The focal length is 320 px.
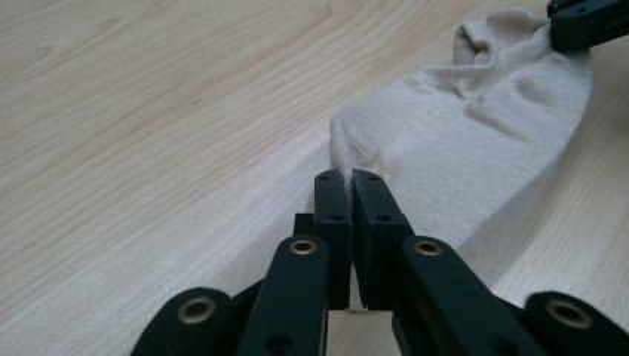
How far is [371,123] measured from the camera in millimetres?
152

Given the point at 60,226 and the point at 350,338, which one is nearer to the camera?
the point at 350,338

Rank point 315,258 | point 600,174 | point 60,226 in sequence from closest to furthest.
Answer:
point 315,258, point 60,226, point 600,174

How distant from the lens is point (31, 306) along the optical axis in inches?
5.37

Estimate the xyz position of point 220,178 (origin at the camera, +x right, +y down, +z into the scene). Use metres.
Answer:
(-0.050, 0.000, 0.171)

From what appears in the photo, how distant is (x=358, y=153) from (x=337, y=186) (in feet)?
0.142

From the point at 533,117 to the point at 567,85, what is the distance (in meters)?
0.032

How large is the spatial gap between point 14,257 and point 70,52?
14.8 centimetres

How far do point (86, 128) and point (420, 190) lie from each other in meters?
0.189

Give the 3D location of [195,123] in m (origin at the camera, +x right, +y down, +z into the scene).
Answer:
(-0.071, -0.032, 0.191)

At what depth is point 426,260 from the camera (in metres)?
0.067

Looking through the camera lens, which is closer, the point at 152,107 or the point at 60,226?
the point at 60,226

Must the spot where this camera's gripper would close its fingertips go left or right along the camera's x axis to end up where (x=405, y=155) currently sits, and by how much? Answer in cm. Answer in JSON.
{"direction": "right", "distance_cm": 3.1}

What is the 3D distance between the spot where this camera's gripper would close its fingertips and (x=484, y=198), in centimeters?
5.3

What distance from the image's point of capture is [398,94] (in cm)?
16.6

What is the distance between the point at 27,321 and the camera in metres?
0.133

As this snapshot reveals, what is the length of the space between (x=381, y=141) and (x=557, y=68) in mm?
103

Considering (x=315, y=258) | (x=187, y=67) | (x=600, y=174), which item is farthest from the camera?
(x=187, y=67)

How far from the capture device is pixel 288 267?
0.066 m

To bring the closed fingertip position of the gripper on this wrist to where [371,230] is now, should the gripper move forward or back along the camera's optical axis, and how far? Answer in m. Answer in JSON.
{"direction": "back", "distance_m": 0.036}

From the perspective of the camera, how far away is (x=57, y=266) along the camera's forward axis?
145 millimetres

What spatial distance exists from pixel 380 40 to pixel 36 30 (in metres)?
0.252

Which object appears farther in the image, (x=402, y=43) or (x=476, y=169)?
(x=402, y=43)

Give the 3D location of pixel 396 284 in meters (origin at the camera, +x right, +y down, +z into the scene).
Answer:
(0.020, 0.026, 0.078)

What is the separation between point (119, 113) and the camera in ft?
0.635

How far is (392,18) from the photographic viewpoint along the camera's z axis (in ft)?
0.823

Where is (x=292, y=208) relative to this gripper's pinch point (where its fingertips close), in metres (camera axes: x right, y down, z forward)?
(-0.021, 0.008, 0.049)
